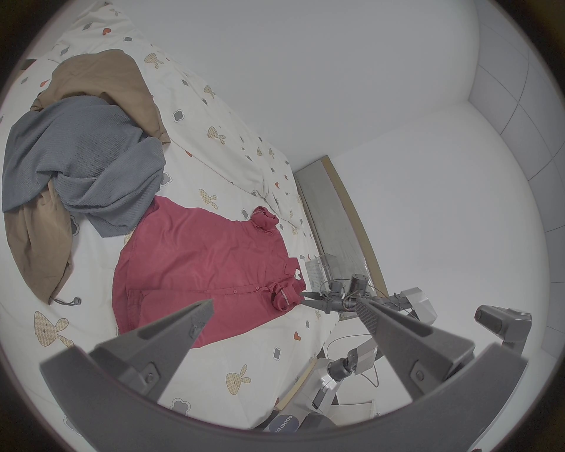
How far is the point at x=361, y=265 located from the point at x=234, y=171, in centimeters?
Around 111.1cm
depth of the point at x=234, y=171
Use centimeters.
Around 60.1cm
How far from the point at x=372, y=205 is the point at x=153, y=232, in centimeters?
Around 149.4cm
Need depth of the point at x=309, y=190 from the camera. Use centimeters.
Around 145.9cm
